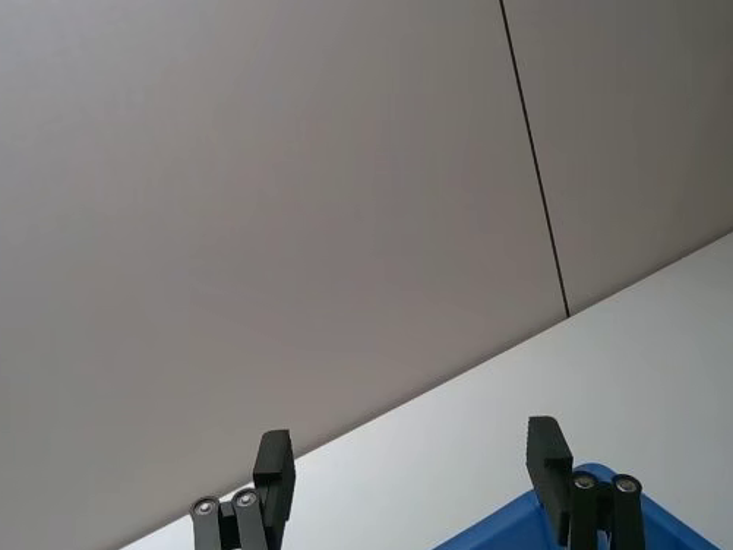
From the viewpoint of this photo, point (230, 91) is 0.50 m away.
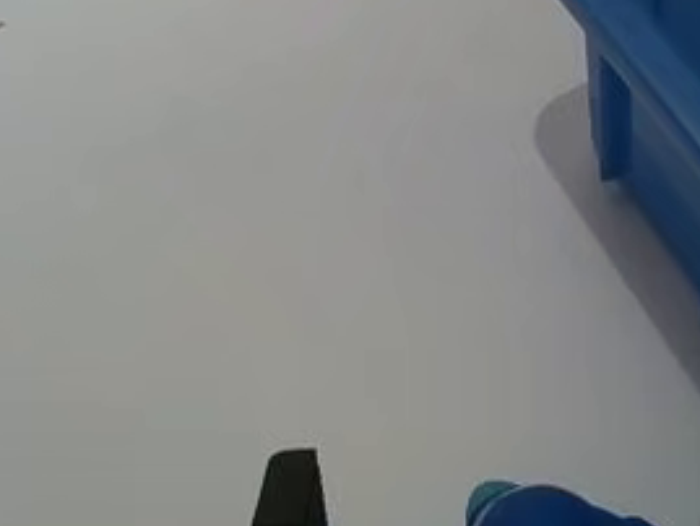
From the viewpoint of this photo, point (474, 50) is 0.28 m away.
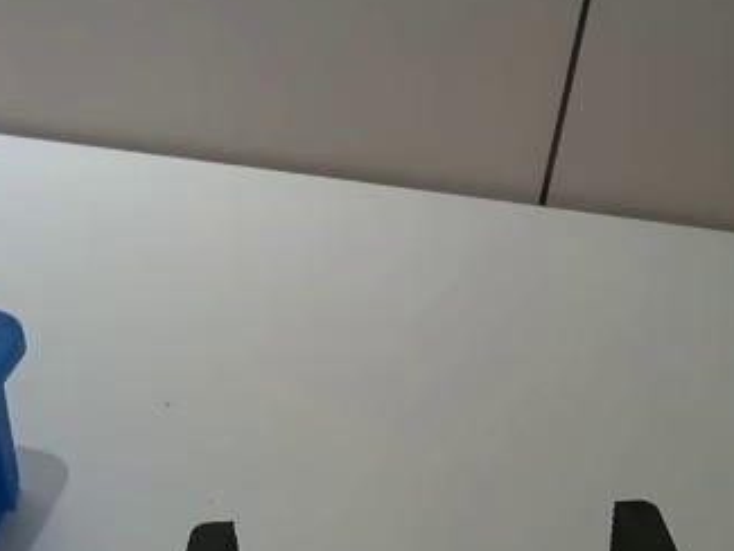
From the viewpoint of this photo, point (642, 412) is 0.39 m away.
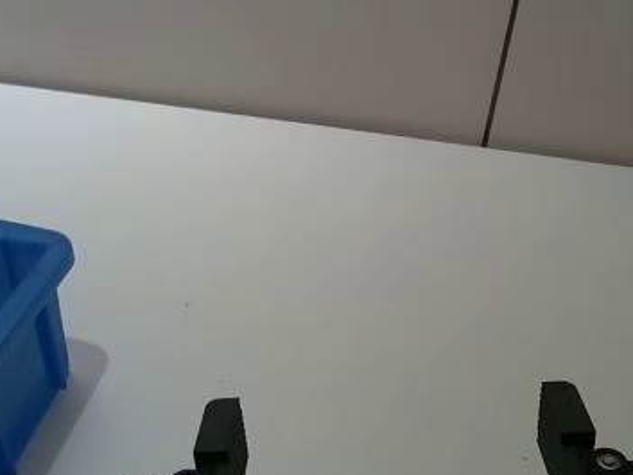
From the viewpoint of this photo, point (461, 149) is 0.53 m away.
